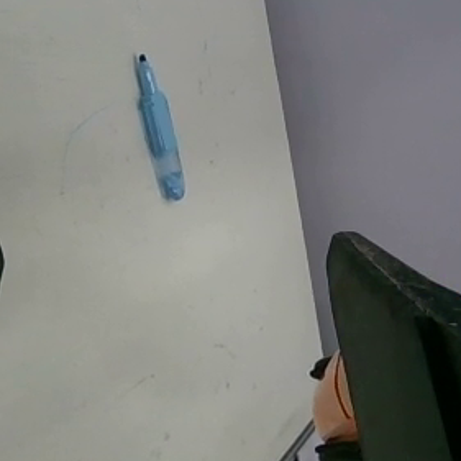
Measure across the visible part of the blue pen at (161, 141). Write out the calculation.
Physical size ≈ 11.6 cm
Endpoints: (141, 54), (175, 199)
Apparent size = √((175 - 141)² + (199 - 54)²) = 149 px
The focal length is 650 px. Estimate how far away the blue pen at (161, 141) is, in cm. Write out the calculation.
Depth = focal length · physical size / apparent size = 650 · 11.6 / 149 = 50.6 cm
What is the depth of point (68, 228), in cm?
41.1
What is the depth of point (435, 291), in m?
0.103
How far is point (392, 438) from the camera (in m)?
0.102
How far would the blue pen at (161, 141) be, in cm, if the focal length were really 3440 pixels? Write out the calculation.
Depth = focal length · physical size / apparent size = 3440 · 11.6 / 149 = 267.8 cm
